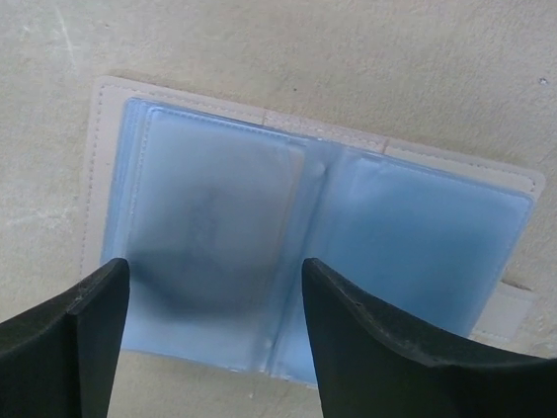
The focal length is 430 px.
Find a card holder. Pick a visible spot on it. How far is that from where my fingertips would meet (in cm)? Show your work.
Where the fingertips would meet: at (214, 267), depth ≈ 15.0 cm
Card holder: at (241, 197), depth ≈ 15.6 cm
Ahead = object depth - fingertip depth = 15.6 - 15.0 = 0.6 cm
Right of the fingertips ≈ 1.0 cm
Down from the fingertips ≈ -2.5 cm
Distance = √(ahead² + right² + down²) = √(0.6² + 1.0² + (-2.5)²) = 2.8 cm
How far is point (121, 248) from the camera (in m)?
0.165
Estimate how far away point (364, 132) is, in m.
0.149
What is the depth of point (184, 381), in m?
0.184
